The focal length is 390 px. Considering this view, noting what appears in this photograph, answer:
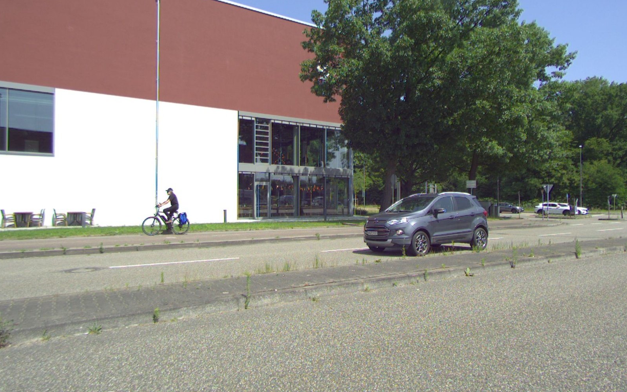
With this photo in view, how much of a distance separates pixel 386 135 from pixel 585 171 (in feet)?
205

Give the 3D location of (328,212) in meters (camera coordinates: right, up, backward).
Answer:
(1.16, -1.23, -30.60)

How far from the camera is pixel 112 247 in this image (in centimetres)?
1168

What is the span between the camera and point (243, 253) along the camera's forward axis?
34.1 feet

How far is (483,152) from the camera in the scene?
35469 mm

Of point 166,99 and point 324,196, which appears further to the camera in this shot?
point 324,196

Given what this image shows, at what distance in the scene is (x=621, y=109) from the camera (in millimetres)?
75590

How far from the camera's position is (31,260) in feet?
30.3

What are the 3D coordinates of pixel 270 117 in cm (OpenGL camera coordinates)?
(-313, 543, -2769)

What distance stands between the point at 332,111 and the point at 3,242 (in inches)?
934

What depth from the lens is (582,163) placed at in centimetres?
6797

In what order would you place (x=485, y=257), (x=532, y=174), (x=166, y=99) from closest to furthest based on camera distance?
(x=485, y=257) < (x=166, y=99) < (x=532, y=174)

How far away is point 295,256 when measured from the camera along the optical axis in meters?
9.54

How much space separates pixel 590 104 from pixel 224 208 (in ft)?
276

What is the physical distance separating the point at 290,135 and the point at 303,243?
21.8 m

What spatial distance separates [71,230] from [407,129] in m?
17.4

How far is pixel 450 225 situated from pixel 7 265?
431 inches

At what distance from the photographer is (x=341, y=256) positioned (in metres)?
9.35

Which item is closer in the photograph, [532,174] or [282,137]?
[282,137]

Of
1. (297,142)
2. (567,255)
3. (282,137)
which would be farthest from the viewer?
(282,137)

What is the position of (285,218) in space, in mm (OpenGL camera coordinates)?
(-1745, -1308, -23564)

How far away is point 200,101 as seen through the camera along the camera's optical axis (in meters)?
24.8

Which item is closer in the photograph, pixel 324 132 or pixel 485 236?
pixel 485 236
